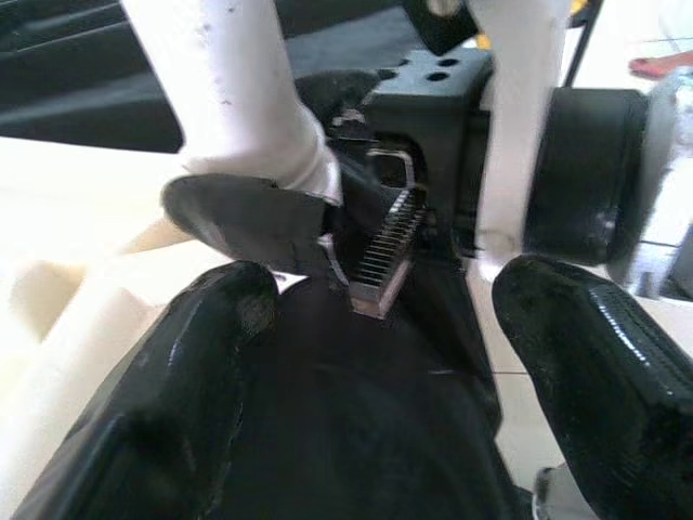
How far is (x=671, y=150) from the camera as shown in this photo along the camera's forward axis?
7.8cm

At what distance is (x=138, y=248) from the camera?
0.149m

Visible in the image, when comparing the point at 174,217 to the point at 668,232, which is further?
the point at 174,217

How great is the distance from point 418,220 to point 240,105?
0.179ft

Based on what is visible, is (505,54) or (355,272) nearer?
(505,54)

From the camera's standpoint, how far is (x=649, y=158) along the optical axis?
0.087m

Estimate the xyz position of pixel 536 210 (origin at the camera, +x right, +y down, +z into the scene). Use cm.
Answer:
(4.2, -1.1, 10.0)

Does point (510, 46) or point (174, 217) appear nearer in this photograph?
point (510, 46)

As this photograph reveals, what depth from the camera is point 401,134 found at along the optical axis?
0.349 feet

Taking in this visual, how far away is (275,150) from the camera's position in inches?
4.81

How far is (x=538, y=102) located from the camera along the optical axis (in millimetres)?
81

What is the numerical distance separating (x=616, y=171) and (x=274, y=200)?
0.247ft

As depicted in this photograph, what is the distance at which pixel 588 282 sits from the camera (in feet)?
0.240

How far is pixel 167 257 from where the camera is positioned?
0.146 m

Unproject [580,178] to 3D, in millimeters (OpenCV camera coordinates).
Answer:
(50, -17, 94)

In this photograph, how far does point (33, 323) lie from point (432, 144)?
13.8 centimetres

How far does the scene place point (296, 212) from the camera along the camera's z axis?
102 mm

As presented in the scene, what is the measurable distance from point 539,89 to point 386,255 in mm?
49

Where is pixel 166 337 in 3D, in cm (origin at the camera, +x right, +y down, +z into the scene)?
(-2.8, 1.2, 6.6)

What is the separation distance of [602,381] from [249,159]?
9.8 centimetres

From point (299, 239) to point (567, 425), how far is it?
6.4 centimetres
